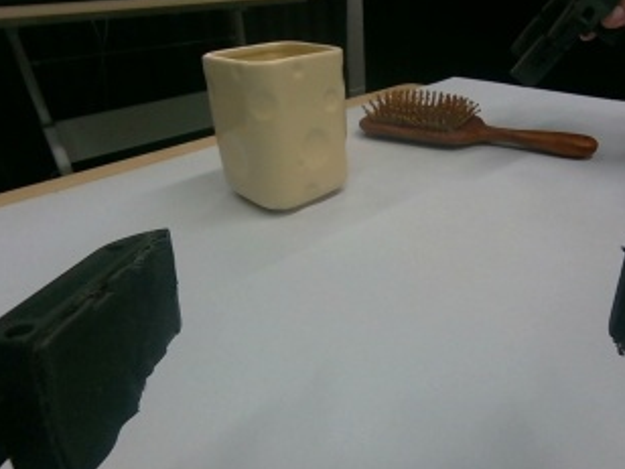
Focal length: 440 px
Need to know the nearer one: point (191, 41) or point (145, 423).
point (145, 423)
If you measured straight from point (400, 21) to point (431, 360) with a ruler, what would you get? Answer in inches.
57.5
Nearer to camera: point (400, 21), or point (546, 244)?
point (546, 244)
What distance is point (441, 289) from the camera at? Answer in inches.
9.7
